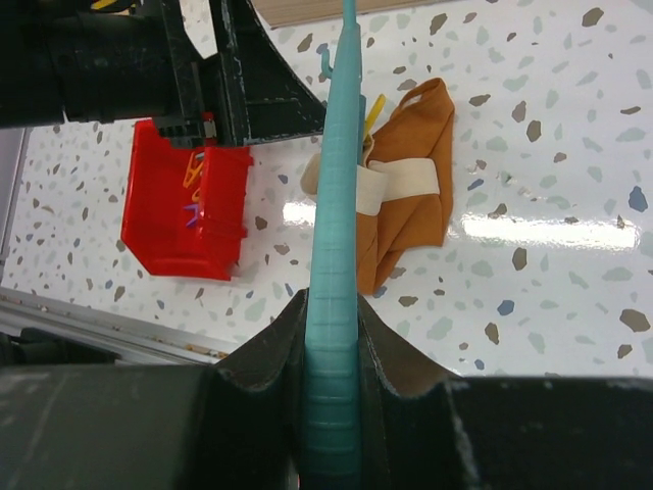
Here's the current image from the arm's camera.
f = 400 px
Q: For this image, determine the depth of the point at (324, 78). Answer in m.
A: The camera depth at the point at (324, 78) is 0.465 meters.
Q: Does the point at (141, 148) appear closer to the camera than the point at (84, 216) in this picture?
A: Yes
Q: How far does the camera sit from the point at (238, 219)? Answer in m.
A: The point at (238, 219) has a depth from the camera of 0.476 meters.
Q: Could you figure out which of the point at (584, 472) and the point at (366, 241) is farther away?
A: Of the point at (584, 472) and the point at (366, 241), the more distant from the viewpoint is the point at (366, 241).
